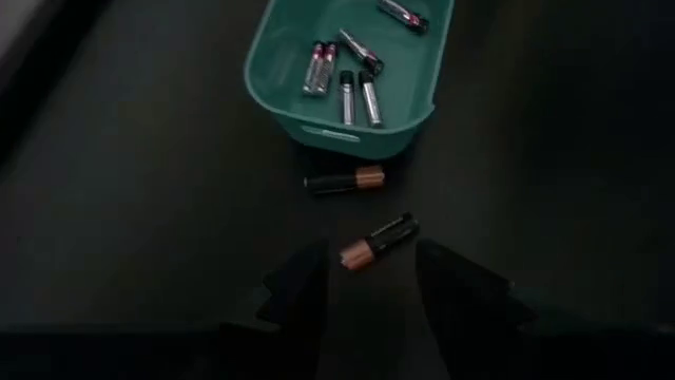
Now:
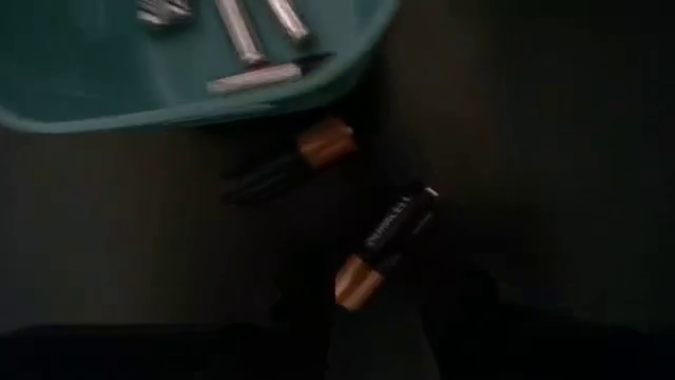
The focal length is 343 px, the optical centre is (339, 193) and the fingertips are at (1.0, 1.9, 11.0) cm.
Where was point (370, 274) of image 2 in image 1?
[368, 252]
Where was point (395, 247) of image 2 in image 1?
[385, 242]
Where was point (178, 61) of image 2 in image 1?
[308, 111]
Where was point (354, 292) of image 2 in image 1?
[356, 260]
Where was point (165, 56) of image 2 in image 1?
[303, 106]
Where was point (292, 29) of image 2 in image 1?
[373, 119]
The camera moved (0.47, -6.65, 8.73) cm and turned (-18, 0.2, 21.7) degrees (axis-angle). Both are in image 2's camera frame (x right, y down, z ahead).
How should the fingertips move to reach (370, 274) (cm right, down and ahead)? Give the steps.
Same point in image 1: (368, 252)
Lens distortion: small
Without the rotation = (368, 252) rotated by (18, -0.2, -21.7) degrees = (366, 131)
Parallax in y = 131 - 274 = -143 px
Pixels from centre = 131 - 193 = -62 px
Depth = (focal length * move down - pixels from centre * move ahead) / parallax = (343 * (-6.65) - (-62) * 8.73) / (-143) = (-2280.95 - (-541.26)) / (-143) = -1739.69 / (-143) = 12.2 cm
Right of the camera = (x - centre x) * depth / focal length = (370 - 339) * 12.2 / 343 = 1.1 cm
Down from the camera = (y - centre y) * depth / focal length = (274 - 193) * 12.2 / 343 = 2.9 cm
From the fingertips = (right, down, depth) - fingertips = (1.1, 2.9, 12.2) - (1.0, 1.9, 11.0) = (0.1, 1.0, 1.2) cm
Between the fingers? maybe
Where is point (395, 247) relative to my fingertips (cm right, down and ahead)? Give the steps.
Same point in image 1: (385, 242)
Lens distortion: small
Without the rotation = (385, 242) rotated by (18, -0.2, -21.7) degrees = (379, 115)
Parallax in y = 115 - 247 = -132 px
Pixels from centre = 115 - 193 = -78 px
Depth = (focal length * move down - pixels from centre * move ahead) / parallax = (343 * (-6.65) - (-78) * 8.73) / (-132) = (-2280.95 - (-680.94)) / (-132) = -1600.01 / (-132) = 12.1 cm
Right of the camera = (x - centre x) * depth / focal length = (395 - 339) * 12.1 / 343 = 2.0 cm
Down from the camera = (y - centre y) * depth / focal length = (247 - 193) * 12.1 / 343 = 1.9 cm
From the fingertips = (right, down, depth) - fingertips = (2.0, 1.9, 12.1) - (1.0, 1.9, 11.0) = (1.0, 0.0, 1.1) cm
Between the fingers? maybe
